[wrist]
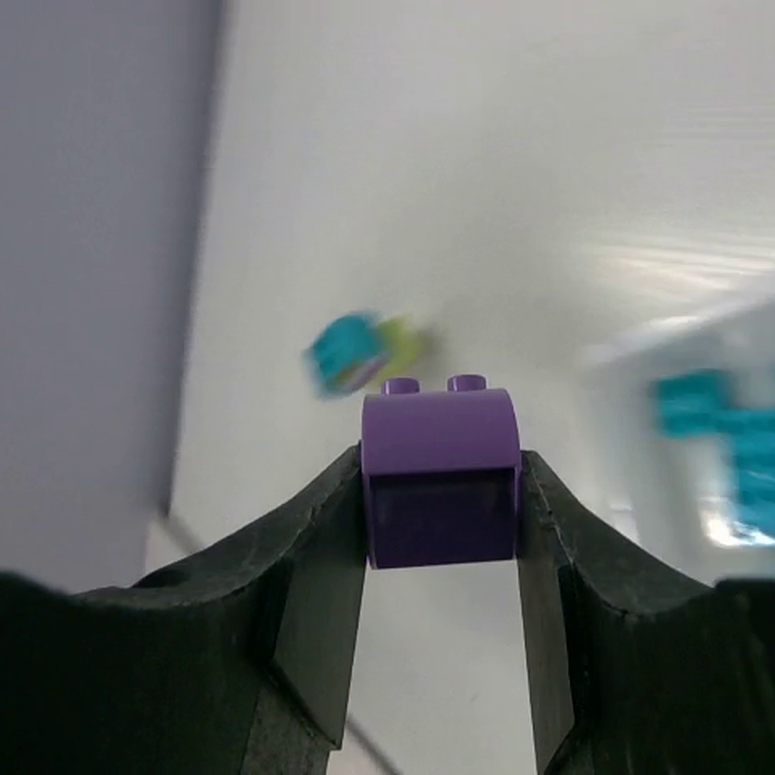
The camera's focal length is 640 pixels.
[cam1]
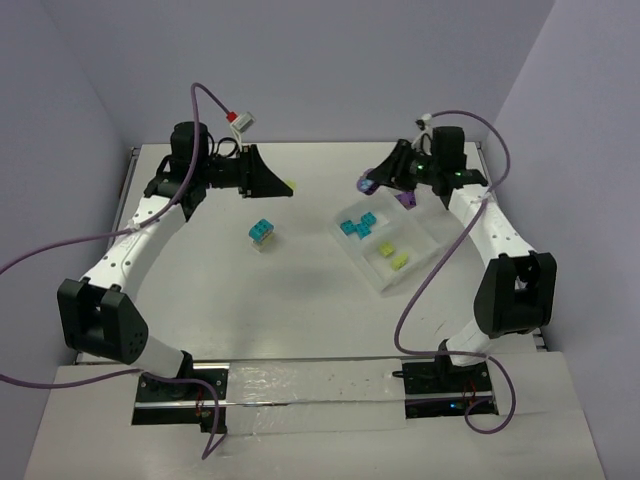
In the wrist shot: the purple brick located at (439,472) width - 3 centimeters.
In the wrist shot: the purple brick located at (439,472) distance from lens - 13 centimeters.
